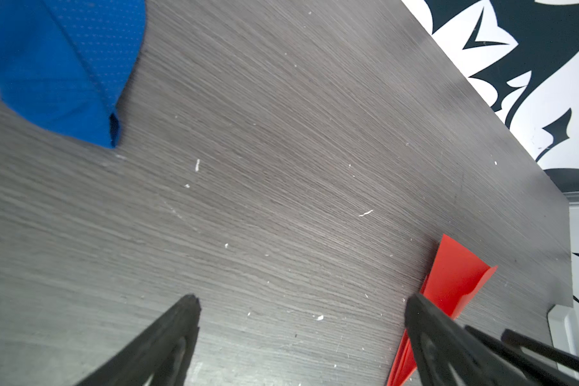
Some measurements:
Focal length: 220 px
Operator: Turn this picture through a full turn: is the red paper at [459, 275] then on the right or left of it?
Robot: Right
Operator: Which edge of the photo, left or right, is the red paper at [459, 275] farther from?
Robot: Left
